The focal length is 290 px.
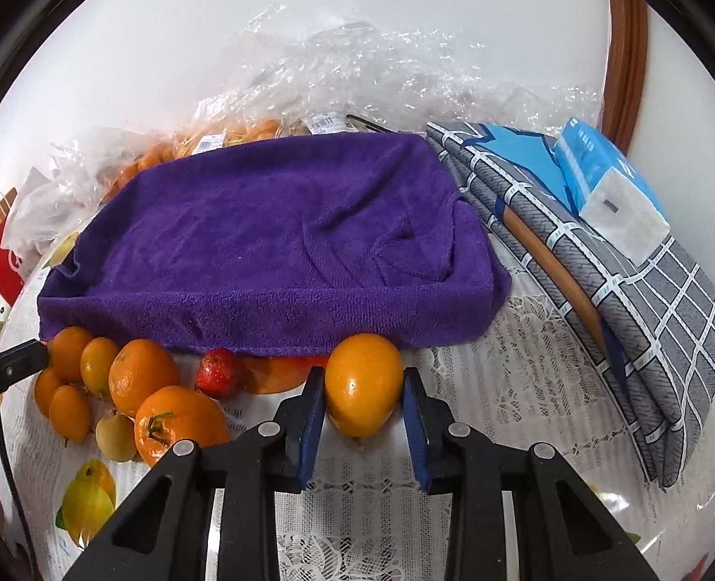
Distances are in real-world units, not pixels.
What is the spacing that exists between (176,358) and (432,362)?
137 mm

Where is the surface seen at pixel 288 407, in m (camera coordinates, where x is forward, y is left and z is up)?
(0.084, 0.022, -0.037)

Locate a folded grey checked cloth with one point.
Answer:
[638, 312]

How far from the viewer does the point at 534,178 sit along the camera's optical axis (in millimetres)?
187

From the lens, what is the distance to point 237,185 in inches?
9.89

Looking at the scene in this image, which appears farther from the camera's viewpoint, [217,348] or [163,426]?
[217,348]

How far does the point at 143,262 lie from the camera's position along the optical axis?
18.5 cm

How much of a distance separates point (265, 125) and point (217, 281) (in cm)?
24.8

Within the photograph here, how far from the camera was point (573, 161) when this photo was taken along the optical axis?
7.55 inches

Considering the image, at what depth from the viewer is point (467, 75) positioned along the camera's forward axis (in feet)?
0.936

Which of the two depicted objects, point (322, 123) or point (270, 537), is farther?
point (322, 123)

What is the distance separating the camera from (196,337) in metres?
0.126

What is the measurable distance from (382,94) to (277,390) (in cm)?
35.1

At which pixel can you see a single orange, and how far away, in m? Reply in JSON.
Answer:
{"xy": [364, 384], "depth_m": 0.096}

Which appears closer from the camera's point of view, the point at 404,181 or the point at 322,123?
the point at 404,181

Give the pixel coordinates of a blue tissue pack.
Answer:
(605,186)

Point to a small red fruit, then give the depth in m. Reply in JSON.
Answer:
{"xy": [217, 365], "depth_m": 0.111}

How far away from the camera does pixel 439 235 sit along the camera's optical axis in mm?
160

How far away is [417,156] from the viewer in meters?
0.222

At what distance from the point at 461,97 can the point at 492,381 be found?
34.9 centimetres

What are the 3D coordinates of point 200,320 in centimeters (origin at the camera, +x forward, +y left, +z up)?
(11.9, 7.3, -1.3)
